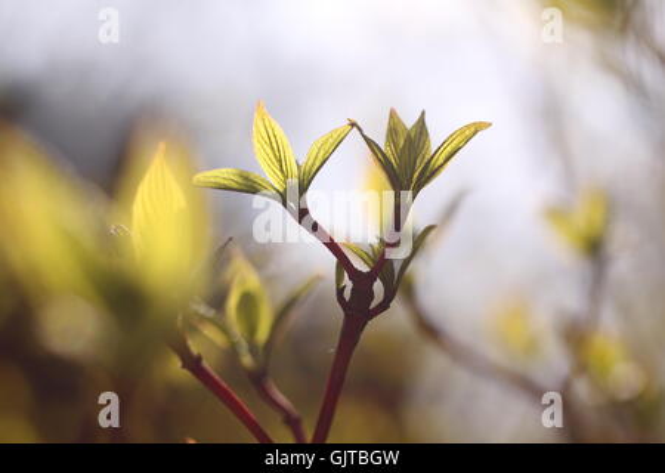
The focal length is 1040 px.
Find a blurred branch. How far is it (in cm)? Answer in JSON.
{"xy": [469, 352], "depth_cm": 39.3}
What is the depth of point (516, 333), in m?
0.514
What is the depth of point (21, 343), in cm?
45.3
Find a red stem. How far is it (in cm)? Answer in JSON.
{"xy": [339, 374], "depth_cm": 24.4}
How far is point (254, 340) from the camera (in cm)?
28.5
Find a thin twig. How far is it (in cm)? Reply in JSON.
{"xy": [219, 389], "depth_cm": 24.8}
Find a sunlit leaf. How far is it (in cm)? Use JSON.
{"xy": [164, 220], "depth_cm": 23.0}
